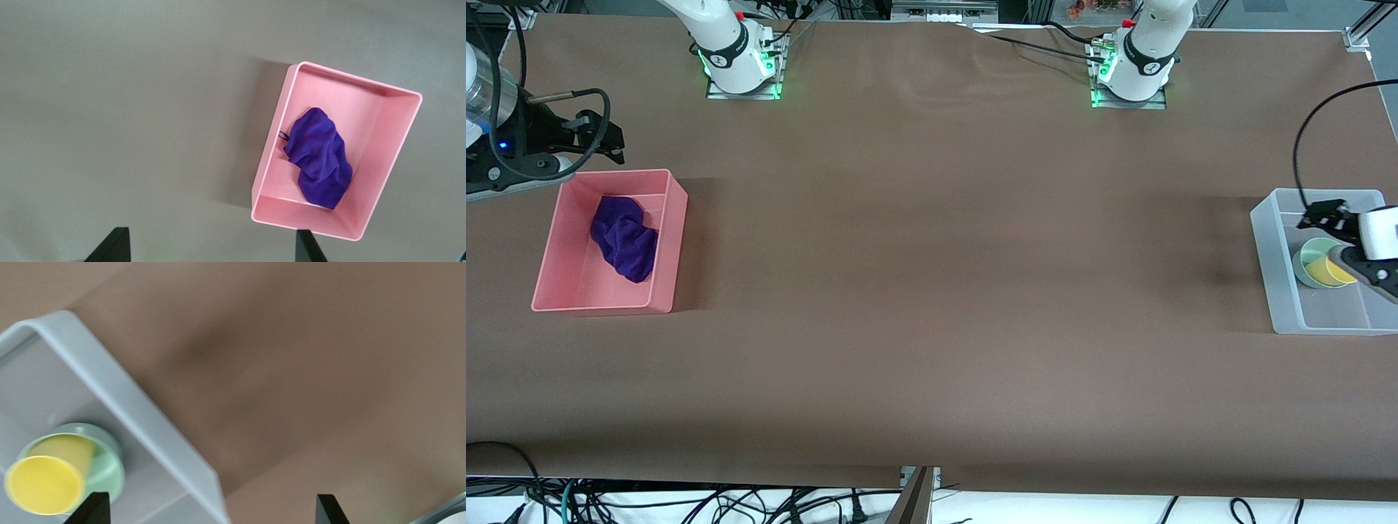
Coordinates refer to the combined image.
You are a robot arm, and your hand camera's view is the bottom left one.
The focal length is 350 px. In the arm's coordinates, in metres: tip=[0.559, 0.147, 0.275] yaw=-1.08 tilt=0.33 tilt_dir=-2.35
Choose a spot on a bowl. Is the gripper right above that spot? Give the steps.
Bowl: at (109, 458)
Going straight down, the gripper lands at: (203, 327)
Error right in the image ≈ -0.126 m
Error up in the image ≈ -0.148 m
Image right, in the arm's axes = (cos(yaw), sin(yaw)) = (cos(-1.08), sin(-1.08)) = (0.471, -0.882)
Image up, in the arm's axes = (-sin(yaw), cos(yaw)) = (0.882, 0.471)
Move = error right × image right + error up × image up = -0.126 × (0.471, -0.882) + (-0.148) × (0.882, 0.471) = (-0.190, 0.041) m
Goal = tip + move = (0.559, 0.147) + (-0.190, 0.041) = (0.369, 0.188) m
Distance to move = √((-0.190)² + 0.041²) = 0.194 m
Lined up (within 0.02 m)? 0.194 ≥ 0.02, so no
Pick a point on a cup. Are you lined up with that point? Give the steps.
Cup: at (46, 481)
Going straight down, the gripper lands at: (203, 327)
Error right in the image ≈ -0.172 m
Error up in the image ≈ -0.122 m
Image right, in the arm's axes = (cos(yaw), sin(yaw)) = (cos(-1.08), sin(-1.08)) = (0.471, -0.882)
Image up, in the arm's axes = (-sin(yaw), cos(yaw)) = (0.882, 0.471)
Move = error right × image right + error up × image up = -0.172 × (0.471, -0.882) + (-0.122) × (0.882, 0.471) = (-0.189, 0.094) m
Goal = tip + move = (0.559, 0.147) + (-0.189, 0.094) = (0.370, 0.241) m
Distance to move = √((-0.189)² + 0.094²) = 0.211 m
Lined up (within 0.02 m)? 0.211 ≥ 0.02, so no
